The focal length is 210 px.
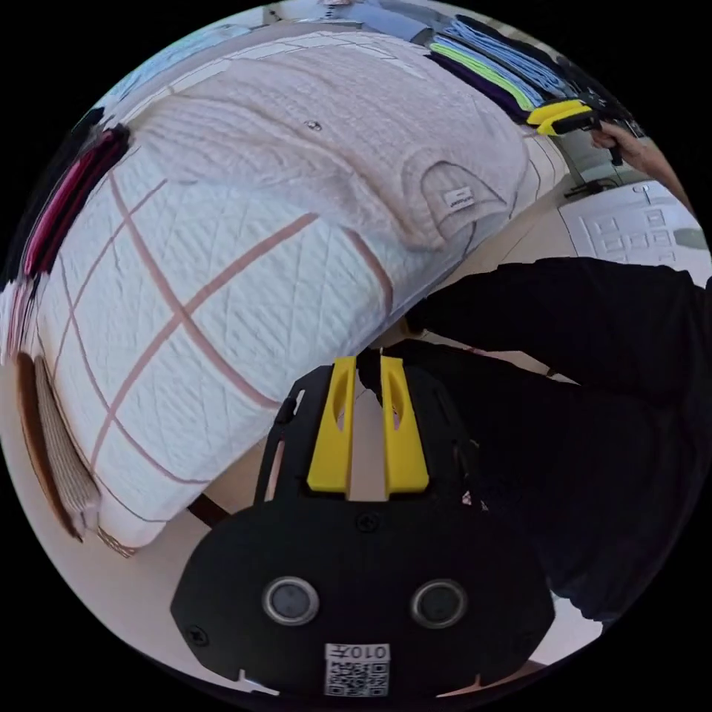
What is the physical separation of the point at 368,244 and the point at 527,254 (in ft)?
5.042

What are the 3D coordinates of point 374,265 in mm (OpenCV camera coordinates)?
(18, -107, 211)

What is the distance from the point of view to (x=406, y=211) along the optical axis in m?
0.193

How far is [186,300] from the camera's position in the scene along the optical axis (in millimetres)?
162

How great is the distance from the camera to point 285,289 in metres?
0.190

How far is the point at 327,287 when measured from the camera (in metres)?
0.202

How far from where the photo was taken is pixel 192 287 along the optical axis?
16.2 centimetres

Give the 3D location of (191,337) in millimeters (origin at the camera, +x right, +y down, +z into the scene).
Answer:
(-169, -26, 170)

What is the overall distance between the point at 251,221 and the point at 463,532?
0.267 m

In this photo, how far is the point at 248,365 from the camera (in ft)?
0.643

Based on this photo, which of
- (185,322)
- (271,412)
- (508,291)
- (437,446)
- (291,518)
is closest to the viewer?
(291,518)

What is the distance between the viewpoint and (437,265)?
27.1 cm

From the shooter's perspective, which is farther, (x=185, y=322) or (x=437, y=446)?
(x=185, y=322)

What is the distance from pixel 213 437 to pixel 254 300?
0.553ft

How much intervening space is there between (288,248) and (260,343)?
99 millimetres

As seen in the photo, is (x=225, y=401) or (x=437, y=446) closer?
(x=437, y=446)

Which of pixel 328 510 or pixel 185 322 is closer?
pixel 328 510

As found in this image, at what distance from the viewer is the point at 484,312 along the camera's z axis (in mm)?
383

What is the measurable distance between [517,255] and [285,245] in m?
1.479

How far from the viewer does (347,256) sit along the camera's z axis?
199 mm

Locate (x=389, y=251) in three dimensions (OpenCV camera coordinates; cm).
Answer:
(3.4, -12.3, 20.9)

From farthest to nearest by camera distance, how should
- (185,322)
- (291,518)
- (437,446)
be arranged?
1. (185,322)
2. (437,446)
3. (291,518)

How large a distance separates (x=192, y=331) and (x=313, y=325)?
128 mm
